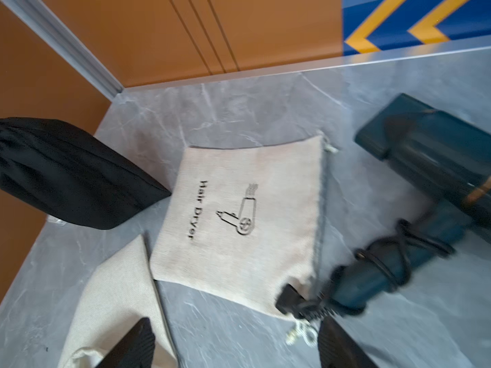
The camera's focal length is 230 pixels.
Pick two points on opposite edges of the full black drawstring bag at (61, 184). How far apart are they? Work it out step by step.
Physical span ≈ 12.7 cm
Edge pixels: (46, 213), (89, 133)
Span in pixels = √((89 − 46)² + (213 − 133)²) = 91 px
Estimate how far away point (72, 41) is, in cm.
55.7
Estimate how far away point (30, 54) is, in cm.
51.6
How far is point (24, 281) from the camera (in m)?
0.479
